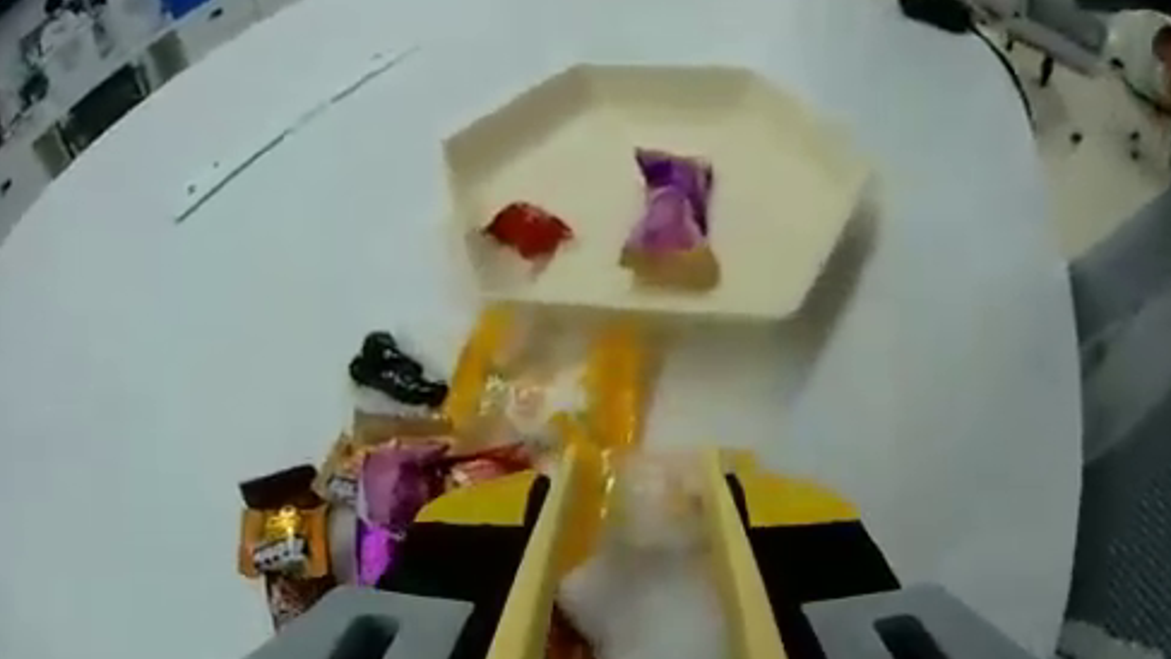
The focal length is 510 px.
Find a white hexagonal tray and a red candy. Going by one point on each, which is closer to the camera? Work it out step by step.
White hexagonal tray: at (556, 147), depth ~ 29.7 cm
Red candy: at (535, 232), depth ~ 22.9 cm
Compare the depths: 22.9 < 29.7
Answer: red candy
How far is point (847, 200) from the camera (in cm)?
22.3
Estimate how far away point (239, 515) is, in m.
0.145
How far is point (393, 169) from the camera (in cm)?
30.4
